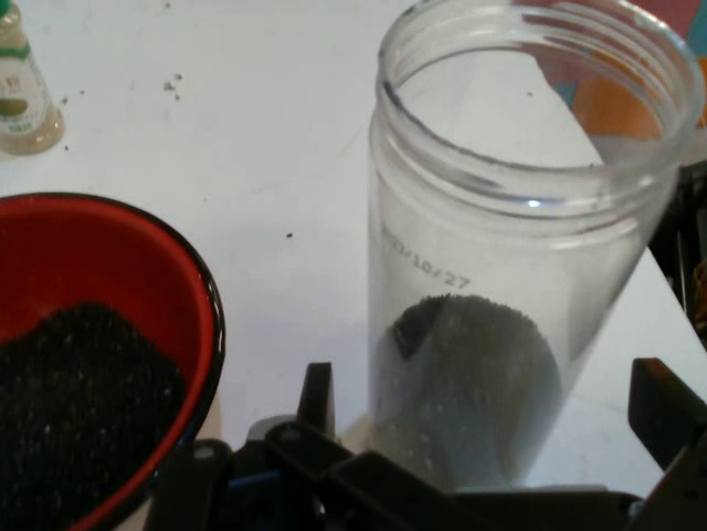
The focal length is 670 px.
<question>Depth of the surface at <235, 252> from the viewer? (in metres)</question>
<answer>Approximately 0.334 m.</answer>
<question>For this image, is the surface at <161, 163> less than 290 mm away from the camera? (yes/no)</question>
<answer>No</answer>
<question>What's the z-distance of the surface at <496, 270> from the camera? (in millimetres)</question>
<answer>It's roughly 141 mm from the lens.</answer>
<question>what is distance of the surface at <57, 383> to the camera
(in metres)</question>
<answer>0.261 m from the camera.</answer>
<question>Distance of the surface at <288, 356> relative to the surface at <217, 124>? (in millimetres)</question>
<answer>roughly 167 mm</answer>
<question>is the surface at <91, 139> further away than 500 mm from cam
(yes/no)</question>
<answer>No</answer>
